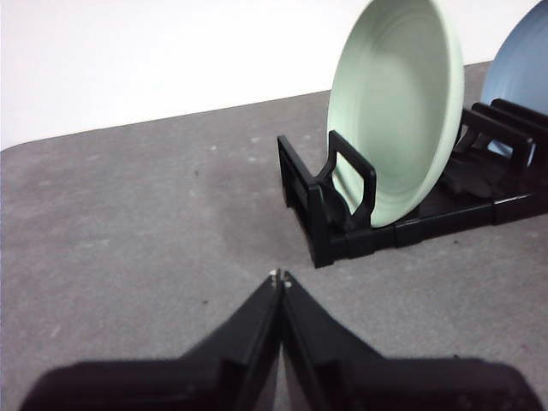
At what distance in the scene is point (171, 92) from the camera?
0.728 metres

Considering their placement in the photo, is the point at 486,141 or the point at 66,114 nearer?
the point at 486,141

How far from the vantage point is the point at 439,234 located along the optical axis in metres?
0.347

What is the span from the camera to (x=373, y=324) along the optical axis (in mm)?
274

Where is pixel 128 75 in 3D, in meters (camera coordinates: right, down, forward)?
(-0.273, -0.233, 0.698)

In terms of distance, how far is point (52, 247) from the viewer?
40.1 centimetres

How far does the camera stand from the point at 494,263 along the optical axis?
1.024 feet

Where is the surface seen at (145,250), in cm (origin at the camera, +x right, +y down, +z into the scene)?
(-13.2, 4.4, 38.1)

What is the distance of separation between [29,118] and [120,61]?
0.629 feet

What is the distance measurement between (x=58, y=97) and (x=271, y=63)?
38.6 cm

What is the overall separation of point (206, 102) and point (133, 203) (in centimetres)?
34.9

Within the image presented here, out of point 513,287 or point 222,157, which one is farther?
point 222,157

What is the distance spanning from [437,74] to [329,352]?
262 millimetres

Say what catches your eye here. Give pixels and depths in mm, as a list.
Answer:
- green plate [396,110]: 348 mm
- rack [343,223]: 344 mm

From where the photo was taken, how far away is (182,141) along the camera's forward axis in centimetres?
62.6

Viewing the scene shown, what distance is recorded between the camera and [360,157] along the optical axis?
329mm

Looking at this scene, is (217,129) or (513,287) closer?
(513,287)

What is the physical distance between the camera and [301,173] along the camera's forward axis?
1.059 ft
